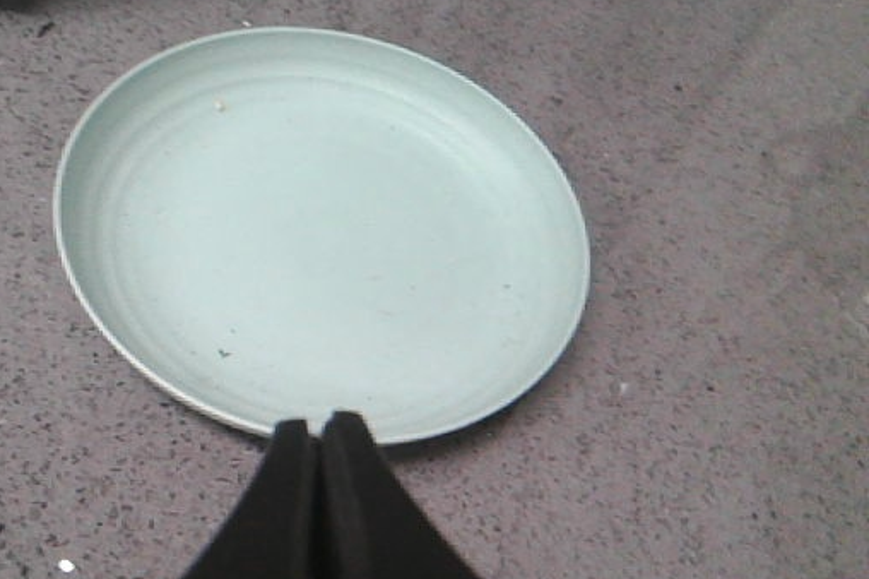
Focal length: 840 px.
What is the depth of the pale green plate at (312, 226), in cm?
31.0
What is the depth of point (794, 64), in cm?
48.3
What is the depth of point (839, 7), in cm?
53.3
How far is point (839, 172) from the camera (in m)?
0.43
